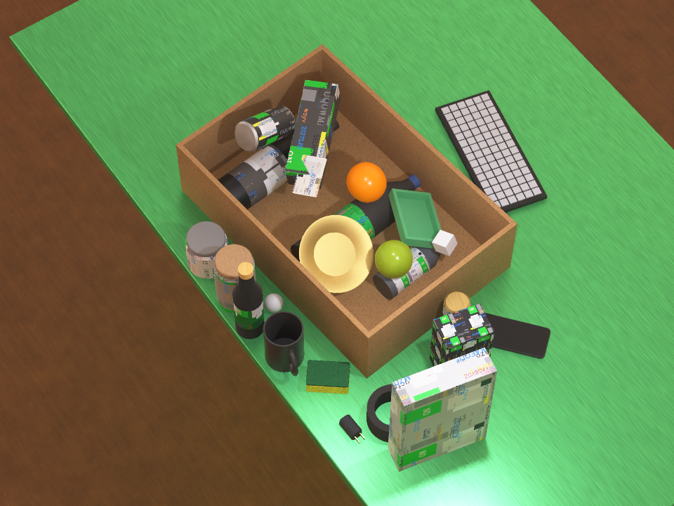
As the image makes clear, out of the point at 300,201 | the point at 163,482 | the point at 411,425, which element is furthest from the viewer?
the point at 163,482

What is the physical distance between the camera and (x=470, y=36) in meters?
4.100

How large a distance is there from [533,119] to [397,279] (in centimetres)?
54.4

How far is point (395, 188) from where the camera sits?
3.788 meters

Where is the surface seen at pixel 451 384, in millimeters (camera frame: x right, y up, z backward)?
(209, -240, -3320)

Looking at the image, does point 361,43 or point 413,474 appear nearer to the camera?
point 413,474

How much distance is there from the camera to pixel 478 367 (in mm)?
3338

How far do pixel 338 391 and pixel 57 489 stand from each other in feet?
3.809

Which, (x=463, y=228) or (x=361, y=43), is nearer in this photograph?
(x=463, y=228)

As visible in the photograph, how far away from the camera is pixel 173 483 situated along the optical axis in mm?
4507

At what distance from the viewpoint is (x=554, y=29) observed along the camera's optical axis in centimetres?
411.1

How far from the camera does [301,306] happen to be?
3.709 m

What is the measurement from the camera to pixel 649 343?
12.116ft

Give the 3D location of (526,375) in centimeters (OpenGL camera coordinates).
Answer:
(38.3, -24.7, -365.4)

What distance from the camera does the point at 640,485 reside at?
11.580 feet

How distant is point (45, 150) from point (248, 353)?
1.552 metres

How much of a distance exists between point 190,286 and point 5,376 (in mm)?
536
